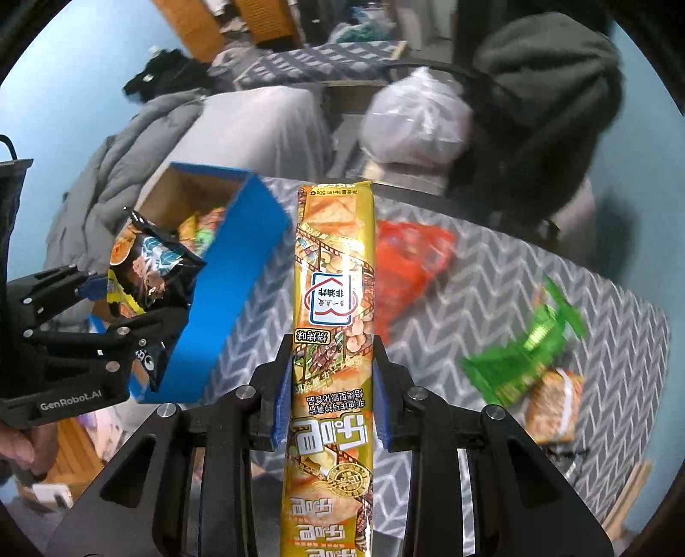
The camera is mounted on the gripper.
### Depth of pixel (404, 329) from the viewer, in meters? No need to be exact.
From the viewpoint of this photo, pixel (404, 329) is 0.26 m away.

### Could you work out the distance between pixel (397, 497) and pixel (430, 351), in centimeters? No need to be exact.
The 3D distance between pixel (397, 497) and pixel (430, 351) comes to 16 cm.

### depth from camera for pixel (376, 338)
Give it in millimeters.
The distance between the lens and pixel (376, 338) is 112 mm.

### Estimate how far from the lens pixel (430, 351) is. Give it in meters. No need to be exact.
From the viewpoint of this photo, pixel (430, 351) is 0.25 m away.

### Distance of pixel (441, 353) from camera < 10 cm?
no

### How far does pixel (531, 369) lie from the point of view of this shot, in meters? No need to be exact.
Pixel (531, 369) appears at a camera distance of 0.16 m.

